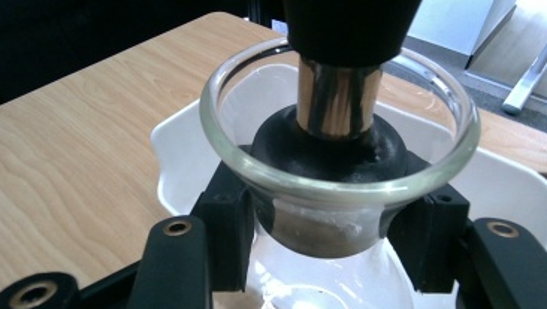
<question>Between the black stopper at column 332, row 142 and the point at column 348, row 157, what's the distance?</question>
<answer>0.5 centimetres.</answer>
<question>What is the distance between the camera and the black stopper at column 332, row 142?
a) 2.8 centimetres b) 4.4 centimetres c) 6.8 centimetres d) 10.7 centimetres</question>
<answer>c)</answer>
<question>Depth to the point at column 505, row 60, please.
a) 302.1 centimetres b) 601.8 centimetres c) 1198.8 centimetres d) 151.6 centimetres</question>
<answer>d)</answer>
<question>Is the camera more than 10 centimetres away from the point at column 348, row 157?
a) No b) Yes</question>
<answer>a)</answer>
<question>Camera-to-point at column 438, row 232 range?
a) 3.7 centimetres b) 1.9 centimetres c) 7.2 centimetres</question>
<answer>c)</answer>
